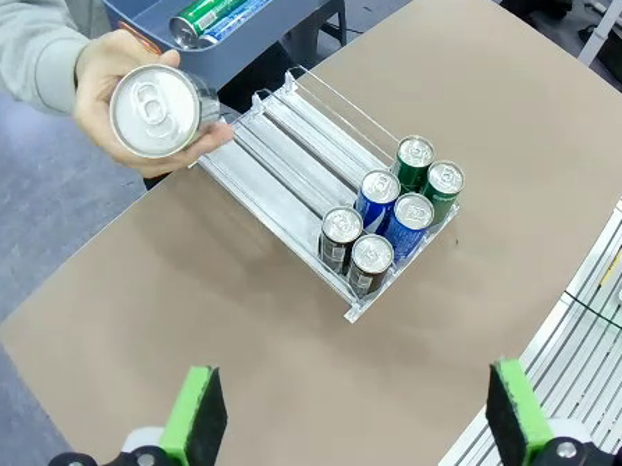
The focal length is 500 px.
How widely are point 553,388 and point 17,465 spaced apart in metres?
1.58

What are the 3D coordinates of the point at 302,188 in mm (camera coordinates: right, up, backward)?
(-13, 69, -782)

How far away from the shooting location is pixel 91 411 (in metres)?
0.63

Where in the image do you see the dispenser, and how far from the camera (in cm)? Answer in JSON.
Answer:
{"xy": [274, 150], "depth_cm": 81.0}

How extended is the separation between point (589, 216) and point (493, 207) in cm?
18.9

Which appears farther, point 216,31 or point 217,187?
point 217,187

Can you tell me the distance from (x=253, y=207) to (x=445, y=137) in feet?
1.17

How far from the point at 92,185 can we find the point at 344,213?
56.78 inches

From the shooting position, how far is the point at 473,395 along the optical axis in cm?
65.9

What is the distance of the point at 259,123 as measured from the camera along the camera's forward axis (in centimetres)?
83.4

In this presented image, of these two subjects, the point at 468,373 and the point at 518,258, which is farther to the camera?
the point at 518,258

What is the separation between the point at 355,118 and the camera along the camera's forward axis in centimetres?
84.9

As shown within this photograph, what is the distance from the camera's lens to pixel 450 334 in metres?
0.70

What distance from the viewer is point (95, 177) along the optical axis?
5.867 ft

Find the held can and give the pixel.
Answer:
(155, 110)

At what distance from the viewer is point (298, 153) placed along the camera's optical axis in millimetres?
810

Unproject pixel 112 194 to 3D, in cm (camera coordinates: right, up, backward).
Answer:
(-74.2, 13.9, -176.3)

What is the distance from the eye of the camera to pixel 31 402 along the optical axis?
55.88 inches

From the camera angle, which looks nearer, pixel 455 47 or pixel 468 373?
pixel 468 373
